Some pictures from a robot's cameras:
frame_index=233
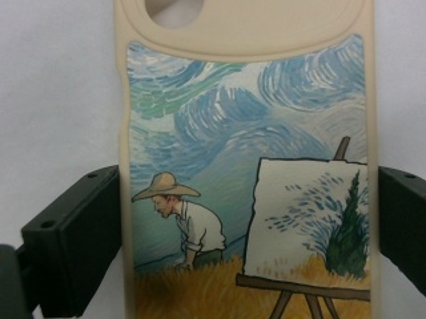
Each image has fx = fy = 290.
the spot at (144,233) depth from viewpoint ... 79 millimeters.
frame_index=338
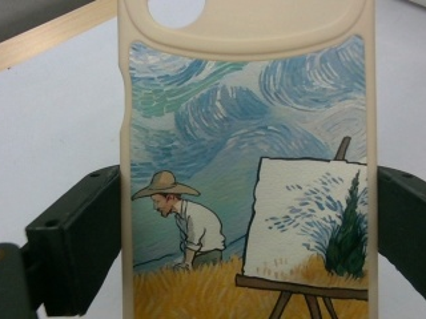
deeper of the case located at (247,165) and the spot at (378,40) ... The spot at (378,40).
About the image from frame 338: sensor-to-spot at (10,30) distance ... 1549 millimeters.
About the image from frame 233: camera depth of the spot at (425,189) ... 69 millimeters.
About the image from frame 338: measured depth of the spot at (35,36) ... 373 millimeters.
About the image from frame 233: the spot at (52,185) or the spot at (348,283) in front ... The spot at (348,283).
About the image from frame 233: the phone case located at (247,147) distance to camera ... 78 millimeters.
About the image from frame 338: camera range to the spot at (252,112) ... 79 millimeters.
